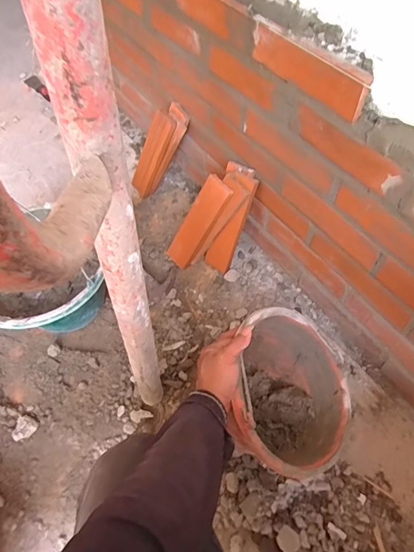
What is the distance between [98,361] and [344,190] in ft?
1.87

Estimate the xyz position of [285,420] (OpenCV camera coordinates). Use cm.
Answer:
(13.5, 24.7, 65.4)

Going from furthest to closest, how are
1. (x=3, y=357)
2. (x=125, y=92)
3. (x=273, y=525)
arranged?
(x=125, y=92) > (x=3, y=357) > (x=273, y=525)

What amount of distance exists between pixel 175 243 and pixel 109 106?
0.65 m

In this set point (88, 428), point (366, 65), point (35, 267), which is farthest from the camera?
point (88, 428)

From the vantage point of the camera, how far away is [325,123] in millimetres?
572

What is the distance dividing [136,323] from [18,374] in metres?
0.45

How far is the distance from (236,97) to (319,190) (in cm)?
24.4

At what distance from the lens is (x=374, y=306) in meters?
0.69

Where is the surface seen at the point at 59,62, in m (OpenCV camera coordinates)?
(-0.085, -0.123, 0.221)

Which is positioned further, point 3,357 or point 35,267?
point 3,357

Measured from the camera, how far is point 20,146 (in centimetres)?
124.5

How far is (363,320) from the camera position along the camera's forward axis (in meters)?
0.74

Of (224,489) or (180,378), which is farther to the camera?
(180,378)

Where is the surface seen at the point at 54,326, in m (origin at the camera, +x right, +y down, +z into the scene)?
(-0.306, 0.102, 0.766)

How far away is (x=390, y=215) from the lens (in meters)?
0.56

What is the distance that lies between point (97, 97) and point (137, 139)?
1033 mm

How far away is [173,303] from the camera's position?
0.85 meters

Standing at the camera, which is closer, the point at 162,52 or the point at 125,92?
the point at 162,52

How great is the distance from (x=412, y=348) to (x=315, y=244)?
249 millimetres

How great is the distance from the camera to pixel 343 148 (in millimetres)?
566

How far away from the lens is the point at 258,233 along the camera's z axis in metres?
0.91

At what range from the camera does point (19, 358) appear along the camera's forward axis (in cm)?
80.7
